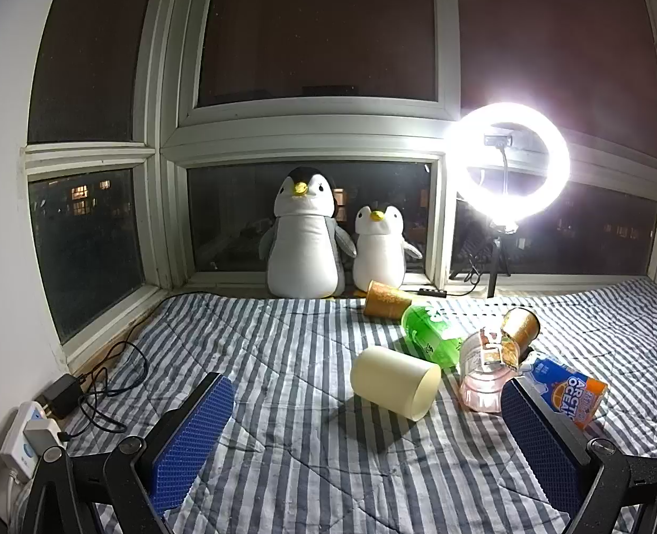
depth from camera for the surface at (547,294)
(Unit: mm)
Roughly 746 mm.
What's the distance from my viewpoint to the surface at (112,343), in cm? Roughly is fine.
54 cm.
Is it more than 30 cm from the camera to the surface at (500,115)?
yes
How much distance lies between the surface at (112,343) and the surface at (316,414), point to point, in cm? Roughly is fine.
I get 45 cm.
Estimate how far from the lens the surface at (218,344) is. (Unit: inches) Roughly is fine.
It's 22 in away.
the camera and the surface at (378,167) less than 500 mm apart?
no
